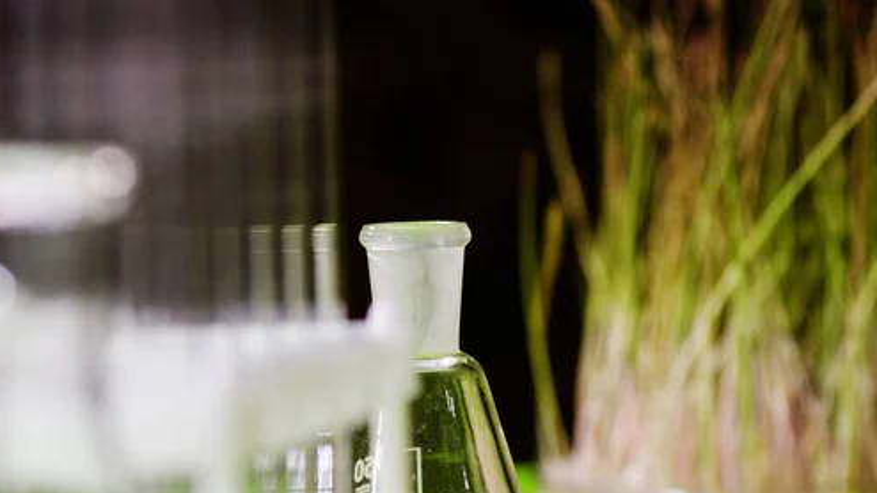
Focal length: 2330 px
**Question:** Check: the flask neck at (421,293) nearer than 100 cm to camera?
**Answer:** Yes

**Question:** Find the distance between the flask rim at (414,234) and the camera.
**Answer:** 53.8 cm

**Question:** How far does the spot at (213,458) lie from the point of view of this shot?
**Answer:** 38.1 cm

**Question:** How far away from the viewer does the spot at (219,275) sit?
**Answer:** 49.2 cm

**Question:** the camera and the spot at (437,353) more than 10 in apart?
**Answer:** Yes

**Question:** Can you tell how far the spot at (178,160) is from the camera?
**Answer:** 49.0 cm

